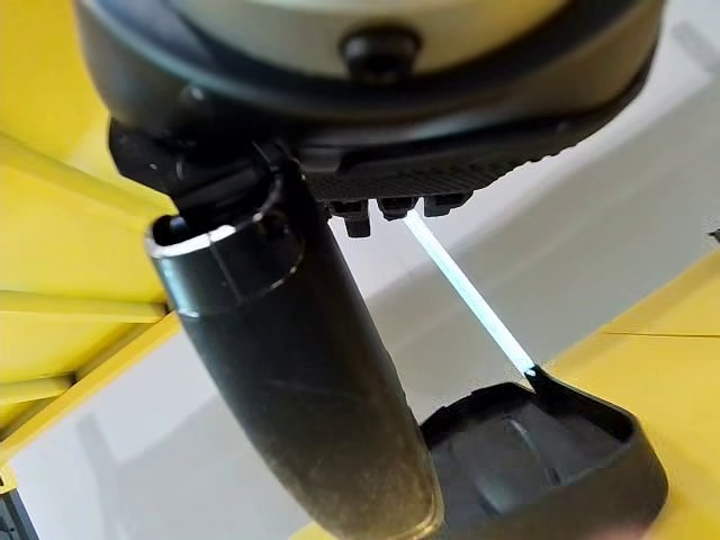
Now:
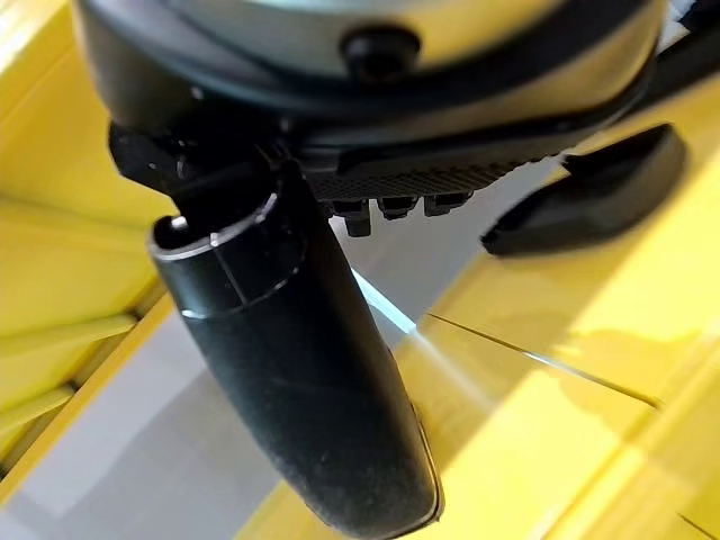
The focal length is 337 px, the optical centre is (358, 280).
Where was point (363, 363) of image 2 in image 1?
on the gripper
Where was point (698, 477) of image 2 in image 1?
out of view
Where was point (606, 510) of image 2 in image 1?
out of view
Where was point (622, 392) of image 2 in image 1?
out of view
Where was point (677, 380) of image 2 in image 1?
out of view
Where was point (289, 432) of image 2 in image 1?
on the gripper
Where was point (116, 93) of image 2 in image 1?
on the gripper
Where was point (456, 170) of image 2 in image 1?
on the gripper
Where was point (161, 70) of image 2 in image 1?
on the gripper
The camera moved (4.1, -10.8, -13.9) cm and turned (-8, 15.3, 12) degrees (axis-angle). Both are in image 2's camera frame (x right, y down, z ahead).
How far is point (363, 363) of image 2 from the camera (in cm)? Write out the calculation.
Match in image 1: it moves with the camera, so can't triangulate
Estimated depth ≈ 6.0 cm
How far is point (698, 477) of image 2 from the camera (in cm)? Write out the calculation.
Match in image 1: out of view, so can't triangulate
Estimated depth ≈ 19.0 cm
